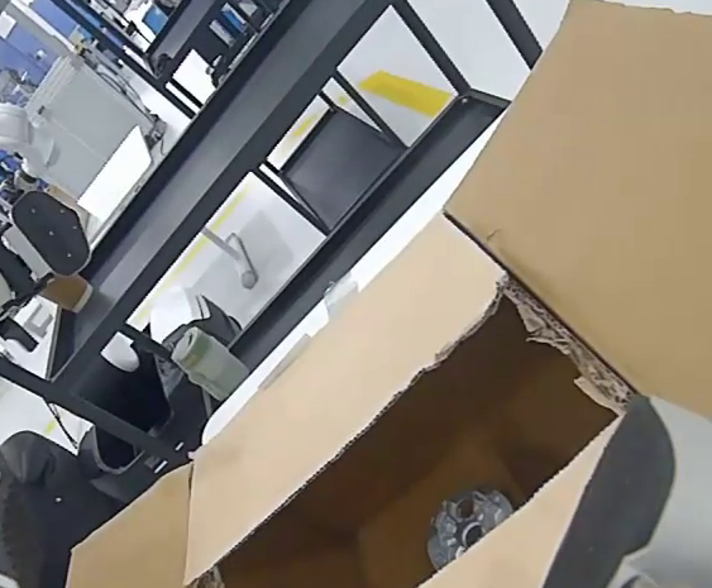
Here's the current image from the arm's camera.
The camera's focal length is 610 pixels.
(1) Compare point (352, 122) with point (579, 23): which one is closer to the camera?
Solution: point (579, 23)
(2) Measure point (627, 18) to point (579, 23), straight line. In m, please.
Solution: 0.032
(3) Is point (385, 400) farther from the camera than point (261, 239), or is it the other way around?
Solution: point (261, 239)
